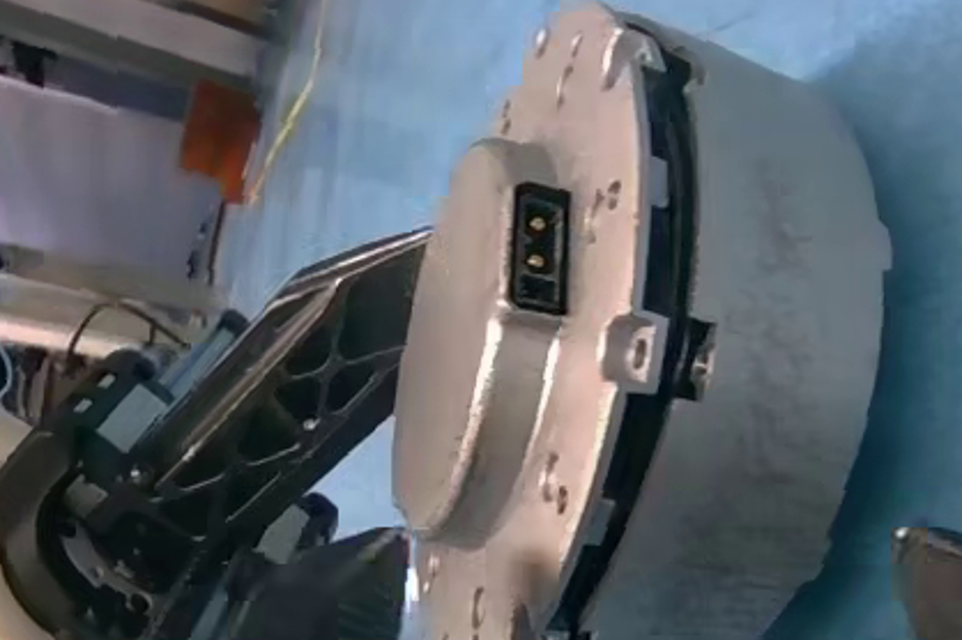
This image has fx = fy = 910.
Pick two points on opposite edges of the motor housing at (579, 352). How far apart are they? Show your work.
True size ≈ 6.8 cm
Edge pixels: (409, 313), (867, 419)
Size in the image = √((867 − 409)² + (419 − 313)²) = 470 px
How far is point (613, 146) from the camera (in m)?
0.11
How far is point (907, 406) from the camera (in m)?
0.13
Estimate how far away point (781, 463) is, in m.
0.11
